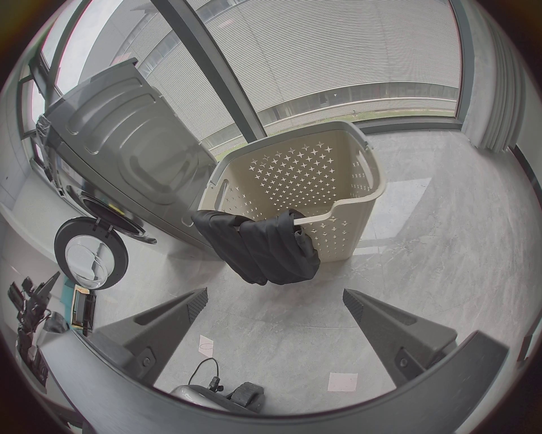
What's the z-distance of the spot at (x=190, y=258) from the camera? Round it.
72cm

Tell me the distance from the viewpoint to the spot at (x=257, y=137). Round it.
78cm

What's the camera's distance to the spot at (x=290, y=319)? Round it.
42cm

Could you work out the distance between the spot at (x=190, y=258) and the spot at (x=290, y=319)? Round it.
59cm

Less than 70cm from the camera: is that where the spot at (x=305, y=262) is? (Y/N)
Y

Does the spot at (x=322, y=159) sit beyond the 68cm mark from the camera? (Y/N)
N

